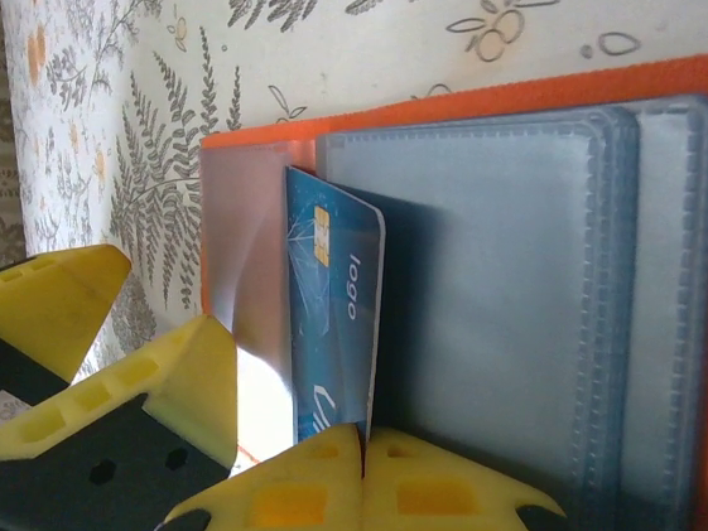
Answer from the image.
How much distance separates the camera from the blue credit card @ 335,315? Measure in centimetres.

9.9 cm

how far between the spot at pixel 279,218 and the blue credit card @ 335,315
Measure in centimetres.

3.6 cm

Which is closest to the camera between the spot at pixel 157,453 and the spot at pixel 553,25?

the spot at pixel 553,25

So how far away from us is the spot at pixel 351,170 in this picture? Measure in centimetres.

9.7 cm

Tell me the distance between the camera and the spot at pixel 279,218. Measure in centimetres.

12.3 cm

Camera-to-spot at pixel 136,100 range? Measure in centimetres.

20.9 cm

